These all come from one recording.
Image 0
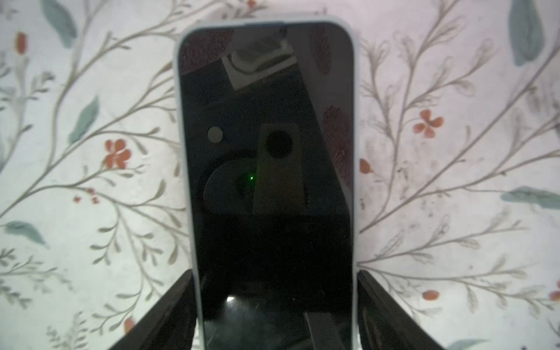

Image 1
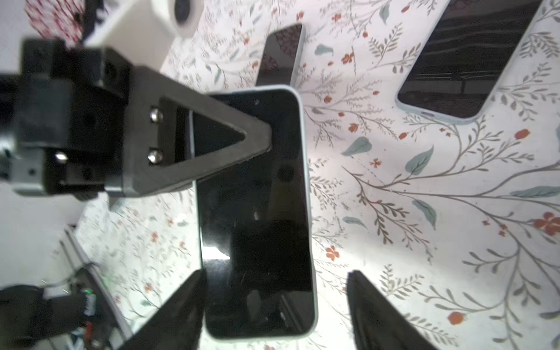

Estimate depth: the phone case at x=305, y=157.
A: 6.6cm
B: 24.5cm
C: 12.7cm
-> C: 12.7cm
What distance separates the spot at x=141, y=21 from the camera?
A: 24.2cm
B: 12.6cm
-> B: 12.6cm
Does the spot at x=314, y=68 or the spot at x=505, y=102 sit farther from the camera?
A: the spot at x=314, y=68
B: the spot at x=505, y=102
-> A: the spot at x=314, y=68
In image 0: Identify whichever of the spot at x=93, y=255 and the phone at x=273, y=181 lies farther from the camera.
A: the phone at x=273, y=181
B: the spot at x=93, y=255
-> B: the spot at x=93, y=255
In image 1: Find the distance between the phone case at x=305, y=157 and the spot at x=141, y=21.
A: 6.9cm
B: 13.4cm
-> B: 13.4cm
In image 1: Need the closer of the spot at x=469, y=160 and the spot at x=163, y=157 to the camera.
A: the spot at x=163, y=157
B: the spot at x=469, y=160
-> A: the spot at x=163, y=157
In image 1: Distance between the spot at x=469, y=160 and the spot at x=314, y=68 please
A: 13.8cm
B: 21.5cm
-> B: 21.5cm
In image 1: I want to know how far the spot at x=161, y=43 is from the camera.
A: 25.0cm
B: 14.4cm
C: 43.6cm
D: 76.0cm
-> B: 14.4cm
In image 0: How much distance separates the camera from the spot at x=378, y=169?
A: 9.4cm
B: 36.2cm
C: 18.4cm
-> A: 9.4cm
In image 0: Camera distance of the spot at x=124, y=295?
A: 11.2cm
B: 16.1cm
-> A: 11.2cm
